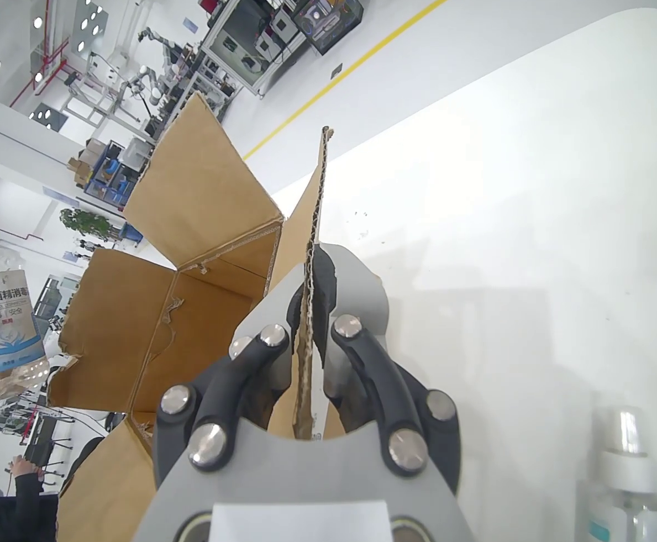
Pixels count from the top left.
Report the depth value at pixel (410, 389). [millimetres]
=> 77 millimetres or so.
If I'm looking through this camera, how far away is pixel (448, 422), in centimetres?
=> I'd say 6.8 centimetres.
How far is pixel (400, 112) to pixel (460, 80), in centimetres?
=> approx 30.6 centimetres
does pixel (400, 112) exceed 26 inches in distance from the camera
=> Yes
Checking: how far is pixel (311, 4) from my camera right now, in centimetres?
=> Looks like 199.9 centimetres.
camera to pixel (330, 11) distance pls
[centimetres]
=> 202.2 centimetres.
